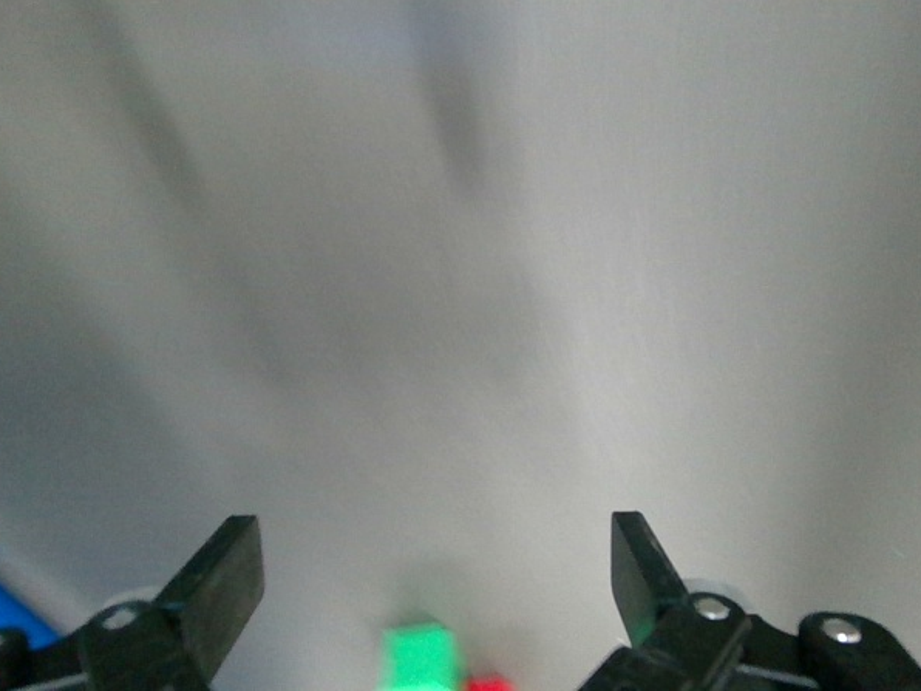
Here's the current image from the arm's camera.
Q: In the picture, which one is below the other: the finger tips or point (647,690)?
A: In the picture, point (647,690) is below the finger tips.
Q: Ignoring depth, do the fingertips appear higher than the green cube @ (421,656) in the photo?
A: Yes.
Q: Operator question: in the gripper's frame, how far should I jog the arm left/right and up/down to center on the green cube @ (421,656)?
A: You'd move 2.1 cm to the left and 13.9 cm down.
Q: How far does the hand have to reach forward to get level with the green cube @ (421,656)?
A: Looks like 16.1 cm.
